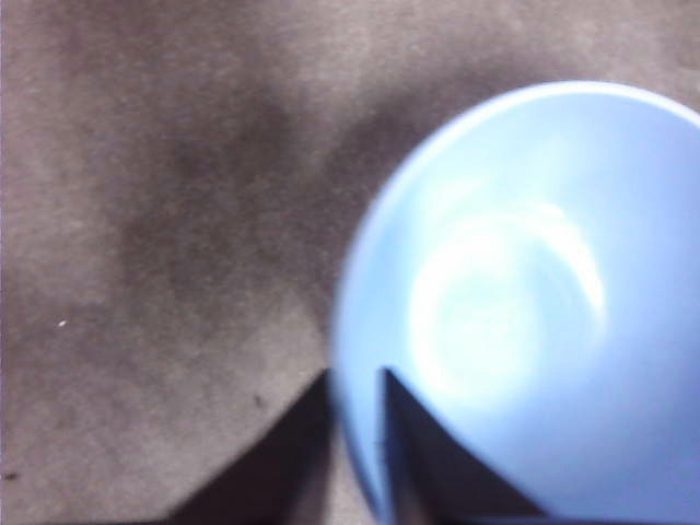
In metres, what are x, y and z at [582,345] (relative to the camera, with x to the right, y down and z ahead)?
(0.074, 0.027, 0.164)

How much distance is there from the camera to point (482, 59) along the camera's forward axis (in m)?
0.177

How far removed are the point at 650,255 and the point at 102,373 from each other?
0.172 metres

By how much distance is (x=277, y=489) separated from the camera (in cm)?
7.3

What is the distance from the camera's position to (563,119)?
12.8 centimetres

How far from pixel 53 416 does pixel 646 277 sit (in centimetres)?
18.7

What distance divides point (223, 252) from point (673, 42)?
0.613 feet

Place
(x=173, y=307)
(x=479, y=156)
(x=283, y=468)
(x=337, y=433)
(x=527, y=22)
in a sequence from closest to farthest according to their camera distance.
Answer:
(x=283, y=468) → (x=337, y=433) → (x=479, y=156) → (x=173, y=307) → (x=527, y=22)

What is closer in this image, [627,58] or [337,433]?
[337,433]

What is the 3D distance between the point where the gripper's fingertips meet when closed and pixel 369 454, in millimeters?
18

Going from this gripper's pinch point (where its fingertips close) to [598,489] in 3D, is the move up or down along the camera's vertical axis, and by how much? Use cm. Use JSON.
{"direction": "down", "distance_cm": 3.6}

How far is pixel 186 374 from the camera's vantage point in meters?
0.158

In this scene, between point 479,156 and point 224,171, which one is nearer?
point 479,156

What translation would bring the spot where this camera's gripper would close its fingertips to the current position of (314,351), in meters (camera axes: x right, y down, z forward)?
(-0.016, 0.000, 0.042)

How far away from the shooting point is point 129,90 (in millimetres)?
156

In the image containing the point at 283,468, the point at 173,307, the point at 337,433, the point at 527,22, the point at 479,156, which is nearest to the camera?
the point at 283,468

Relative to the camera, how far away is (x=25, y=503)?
5.86 inches

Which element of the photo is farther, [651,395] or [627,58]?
[627,58]

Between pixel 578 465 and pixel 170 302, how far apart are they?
135 mm

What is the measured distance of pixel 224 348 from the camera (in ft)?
0.526

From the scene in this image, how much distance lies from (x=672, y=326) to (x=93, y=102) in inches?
7.56

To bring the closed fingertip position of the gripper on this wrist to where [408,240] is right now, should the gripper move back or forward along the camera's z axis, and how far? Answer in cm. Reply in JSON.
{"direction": "forward", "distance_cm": 2.4}

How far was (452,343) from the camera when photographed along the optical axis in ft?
0.521

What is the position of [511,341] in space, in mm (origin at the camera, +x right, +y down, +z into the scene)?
(50, 26, 163)

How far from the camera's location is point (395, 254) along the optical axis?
146mm

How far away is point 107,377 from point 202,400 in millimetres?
29

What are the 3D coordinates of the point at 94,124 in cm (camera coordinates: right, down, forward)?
(-8.1, -4.3, 15.4)
